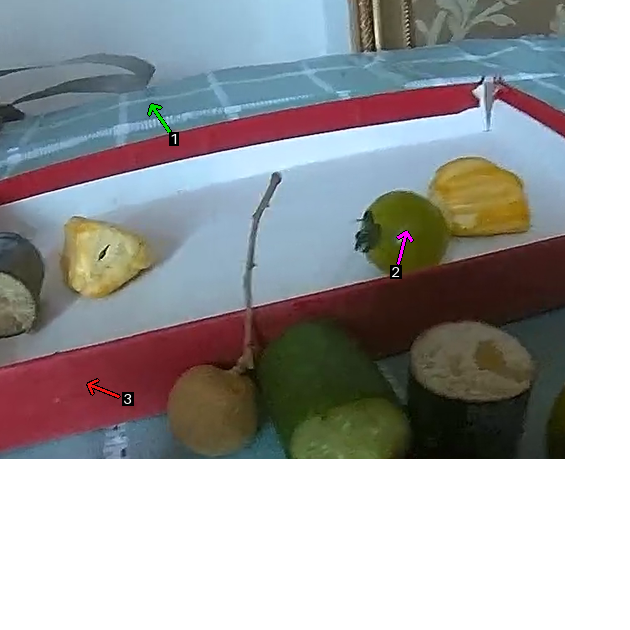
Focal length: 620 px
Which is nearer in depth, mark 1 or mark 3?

Mark 3.

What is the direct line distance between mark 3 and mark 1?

42.1 centimetres.

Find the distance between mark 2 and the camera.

23.7 centimetres.

